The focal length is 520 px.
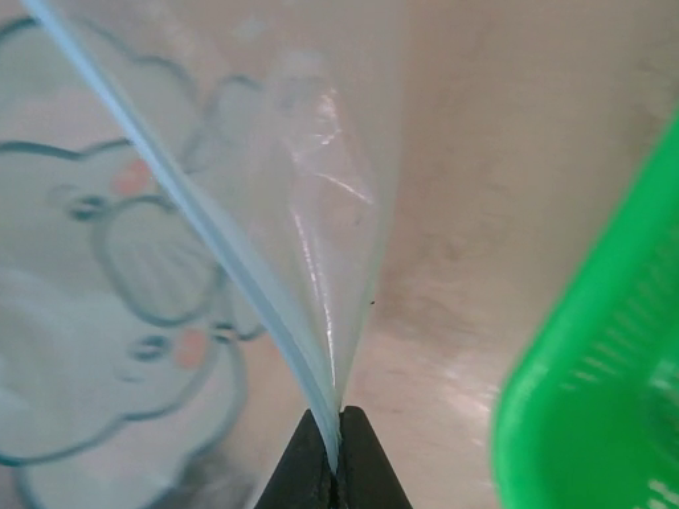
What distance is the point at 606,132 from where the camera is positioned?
0.270 meters

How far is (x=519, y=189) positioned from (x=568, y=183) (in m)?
0.027

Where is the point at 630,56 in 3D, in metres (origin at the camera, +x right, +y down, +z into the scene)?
(0.145, -0.099, 0.262)

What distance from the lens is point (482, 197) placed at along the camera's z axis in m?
0.315

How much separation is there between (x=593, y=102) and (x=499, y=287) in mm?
112

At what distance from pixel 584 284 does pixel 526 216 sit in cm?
11.4

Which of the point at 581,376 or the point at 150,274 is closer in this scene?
the point at 581,376

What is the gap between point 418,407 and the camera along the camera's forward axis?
1.147 feet

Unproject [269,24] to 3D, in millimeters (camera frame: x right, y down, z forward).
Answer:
(-50, -163, 368)

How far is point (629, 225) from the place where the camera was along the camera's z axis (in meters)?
0.181

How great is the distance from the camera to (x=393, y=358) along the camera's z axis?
0.360 meters

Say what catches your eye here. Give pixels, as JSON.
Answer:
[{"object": "strip", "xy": [261, 283]}]

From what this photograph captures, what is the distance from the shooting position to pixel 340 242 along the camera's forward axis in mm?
361

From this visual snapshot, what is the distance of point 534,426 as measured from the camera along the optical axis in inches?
8.34

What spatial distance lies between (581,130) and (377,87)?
0.134m

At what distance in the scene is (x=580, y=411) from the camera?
0.742 ft

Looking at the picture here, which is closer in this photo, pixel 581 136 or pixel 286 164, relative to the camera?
pixel 581 136

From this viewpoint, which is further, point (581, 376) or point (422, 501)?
point (422, 501)
